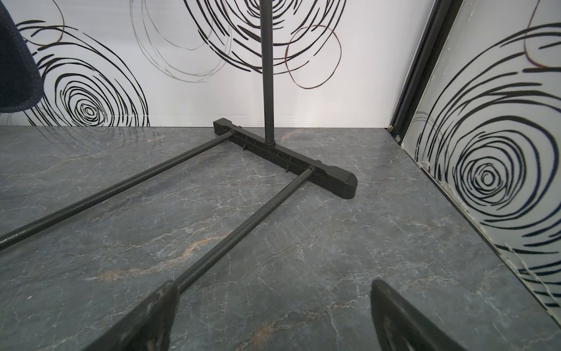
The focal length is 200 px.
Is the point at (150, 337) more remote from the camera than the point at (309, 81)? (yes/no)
no

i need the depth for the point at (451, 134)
35 centimeters

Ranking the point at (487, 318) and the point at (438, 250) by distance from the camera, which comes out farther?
the point at (438, 250)

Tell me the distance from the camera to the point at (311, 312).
18 centimeters

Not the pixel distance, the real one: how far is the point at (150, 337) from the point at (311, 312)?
14 centimeters

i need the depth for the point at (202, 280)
20 centimeters

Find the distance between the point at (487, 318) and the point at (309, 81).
44 centimeters

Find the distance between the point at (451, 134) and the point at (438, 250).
23 centimeters

